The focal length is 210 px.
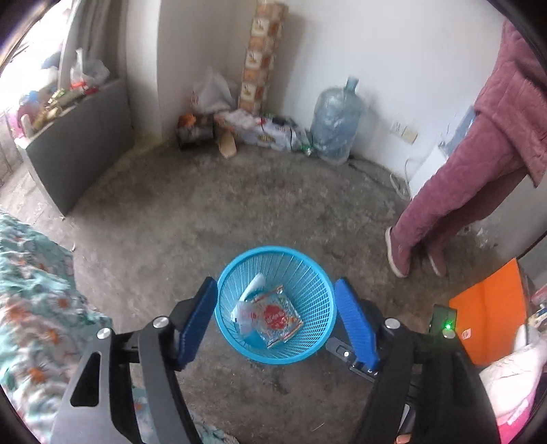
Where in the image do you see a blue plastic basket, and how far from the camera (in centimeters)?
[316,336], 41.3 centimeters

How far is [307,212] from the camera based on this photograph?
84.7 centimetres

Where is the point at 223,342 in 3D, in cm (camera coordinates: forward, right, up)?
(51.8, -14.2, -31.6)

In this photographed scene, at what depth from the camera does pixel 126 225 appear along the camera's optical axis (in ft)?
2.127

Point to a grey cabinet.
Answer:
(75,143)

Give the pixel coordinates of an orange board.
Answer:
[489, 307]

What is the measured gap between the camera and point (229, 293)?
459 mm

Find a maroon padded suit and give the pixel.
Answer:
(479,164)

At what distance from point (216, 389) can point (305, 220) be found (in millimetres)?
673

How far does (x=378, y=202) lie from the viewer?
992 millimetres

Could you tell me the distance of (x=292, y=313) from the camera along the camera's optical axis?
0.553m

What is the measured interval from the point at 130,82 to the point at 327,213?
1220mm

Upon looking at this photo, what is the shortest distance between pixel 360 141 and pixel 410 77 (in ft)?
1.825

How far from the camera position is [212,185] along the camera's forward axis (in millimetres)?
834

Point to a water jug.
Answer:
(337,126)

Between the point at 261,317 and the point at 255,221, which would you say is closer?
the point at 261,317

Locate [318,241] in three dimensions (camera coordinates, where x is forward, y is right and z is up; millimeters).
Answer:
(775, 169, -45)

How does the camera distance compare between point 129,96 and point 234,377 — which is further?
point 129,96

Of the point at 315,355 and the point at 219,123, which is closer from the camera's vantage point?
the point at 315,355

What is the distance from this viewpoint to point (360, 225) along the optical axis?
0.867 m

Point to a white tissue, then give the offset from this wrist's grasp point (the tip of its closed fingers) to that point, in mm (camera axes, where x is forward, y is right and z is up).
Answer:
[251, 290], offset (408, -58, -127)

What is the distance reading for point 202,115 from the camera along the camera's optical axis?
93.2 cm

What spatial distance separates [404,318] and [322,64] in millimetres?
1326
